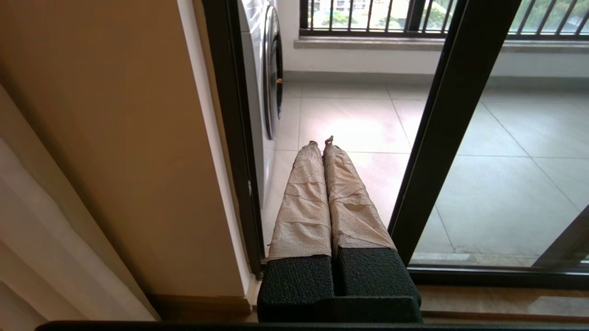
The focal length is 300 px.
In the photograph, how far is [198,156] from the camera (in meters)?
0.557

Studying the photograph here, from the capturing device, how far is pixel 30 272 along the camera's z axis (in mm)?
557

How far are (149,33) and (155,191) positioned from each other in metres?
0.331

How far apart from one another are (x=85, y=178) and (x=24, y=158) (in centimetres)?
12.9

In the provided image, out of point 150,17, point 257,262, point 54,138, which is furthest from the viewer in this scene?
point 257,262

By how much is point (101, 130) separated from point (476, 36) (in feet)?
2.168

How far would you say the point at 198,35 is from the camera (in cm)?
47.8

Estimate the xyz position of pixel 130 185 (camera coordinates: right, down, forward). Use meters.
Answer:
(-0.346, 0.035, 0.622)

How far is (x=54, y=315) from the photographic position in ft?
2.008

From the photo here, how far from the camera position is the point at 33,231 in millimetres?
537

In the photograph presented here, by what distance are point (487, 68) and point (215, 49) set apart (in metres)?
0.467

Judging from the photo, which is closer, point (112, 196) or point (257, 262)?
point (112, 196)

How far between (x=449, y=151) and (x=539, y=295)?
0.717 meters

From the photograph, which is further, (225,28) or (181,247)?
(181,247)

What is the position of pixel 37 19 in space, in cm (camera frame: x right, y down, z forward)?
(-36.5, -21.0, 41.8)

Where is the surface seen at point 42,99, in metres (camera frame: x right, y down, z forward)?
(-0.434, -0.117, 0.507)

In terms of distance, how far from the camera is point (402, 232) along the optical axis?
813 millimetres

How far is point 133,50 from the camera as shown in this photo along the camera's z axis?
0.435m

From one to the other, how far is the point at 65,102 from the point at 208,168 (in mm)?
261

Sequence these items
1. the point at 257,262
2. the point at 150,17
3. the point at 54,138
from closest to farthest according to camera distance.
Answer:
the point at 150,17, the point at 54,138, the point at 257,262

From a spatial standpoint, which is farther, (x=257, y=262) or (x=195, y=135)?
(x=257, y=262)

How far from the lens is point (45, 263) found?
0.567 m

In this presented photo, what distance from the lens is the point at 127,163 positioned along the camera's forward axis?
1.914 feet
